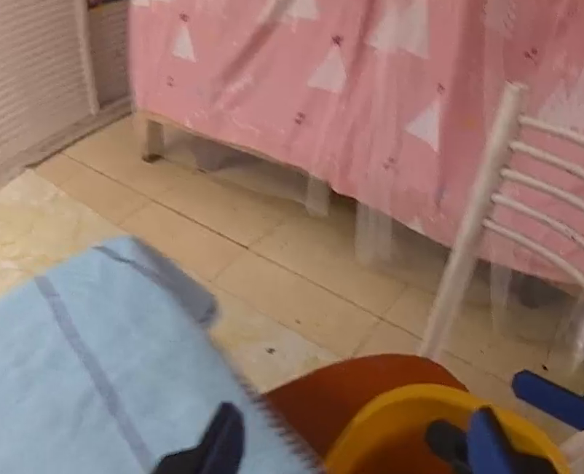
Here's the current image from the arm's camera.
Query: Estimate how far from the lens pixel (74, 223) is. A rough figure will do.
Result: 5 ft.
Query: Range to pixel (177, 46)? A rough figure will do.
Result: Somewhere near 5 ft.
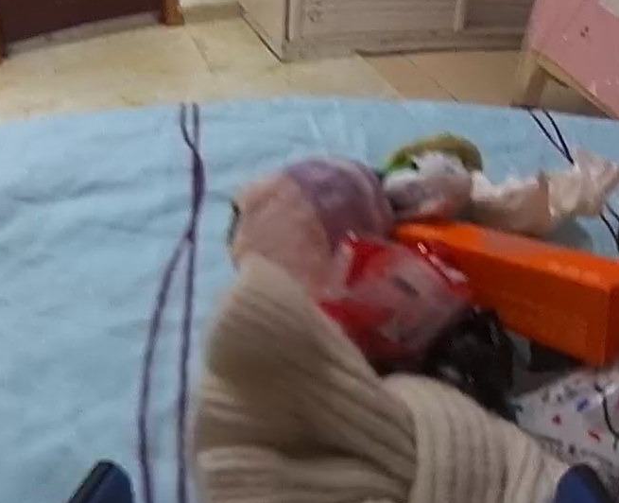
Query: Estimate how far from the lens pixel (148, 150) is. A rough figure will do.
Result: 1 ft.
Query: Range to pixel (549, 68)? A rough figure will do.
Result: Somewhere near 6 ft.
